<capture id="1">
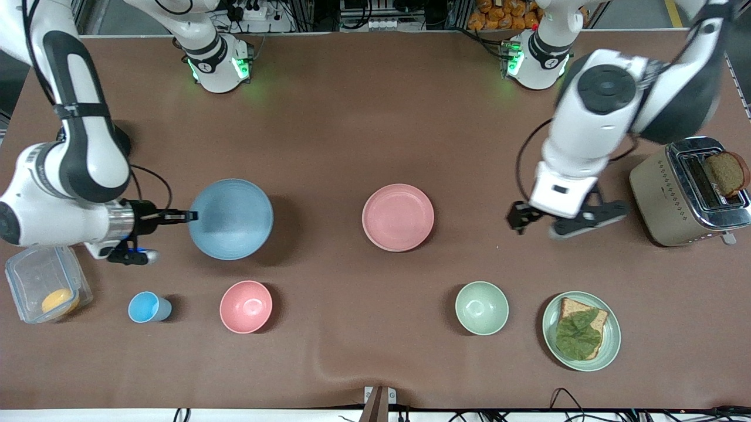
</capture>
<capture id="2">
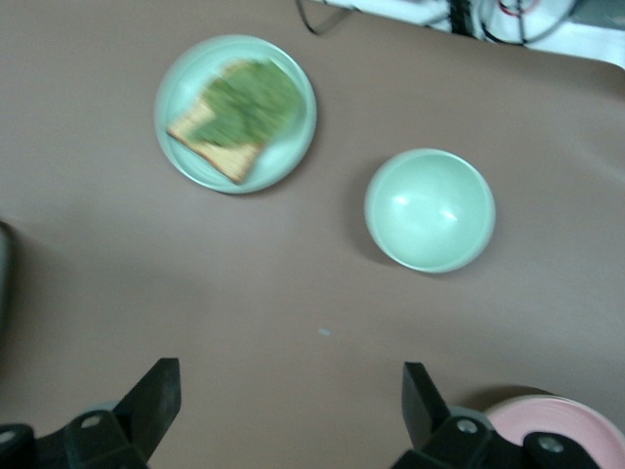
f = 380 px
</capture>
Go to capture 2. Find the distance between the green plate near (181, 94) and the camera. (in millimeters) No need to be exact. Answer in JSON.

{"answer_mm": 491}

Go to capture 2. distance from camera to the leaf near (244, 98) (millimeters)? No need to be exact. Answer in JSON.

{"answer_mm": 467}

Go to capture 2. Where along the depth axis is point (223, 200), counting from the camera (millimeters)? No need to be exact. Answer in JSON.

{"answer_mm": 489}

